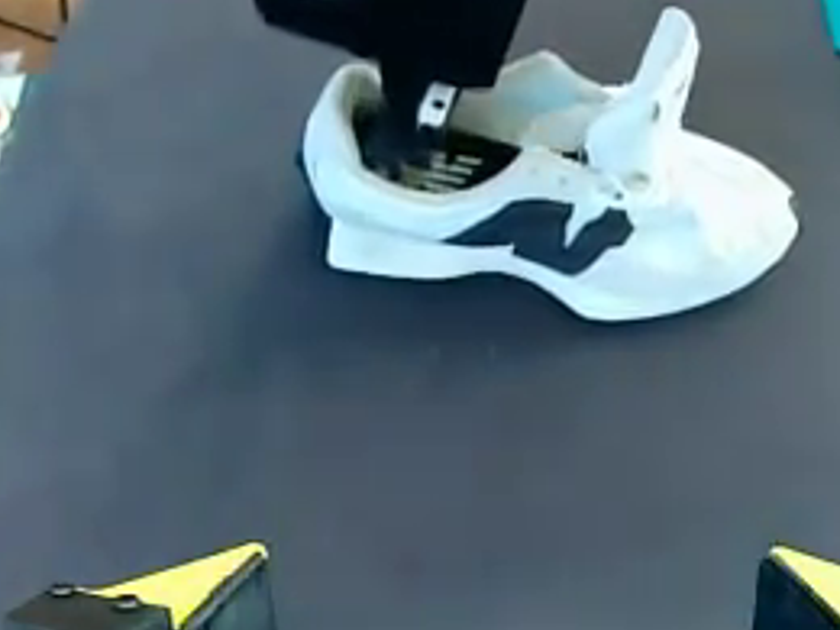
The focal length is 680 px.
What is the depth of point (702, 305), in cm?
41.9
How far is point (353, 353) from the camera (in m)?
0.386
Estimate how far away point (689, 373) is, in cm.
40.5
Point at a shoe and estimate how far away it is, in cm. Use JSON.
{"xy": [570, 182], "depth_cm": 32.2}
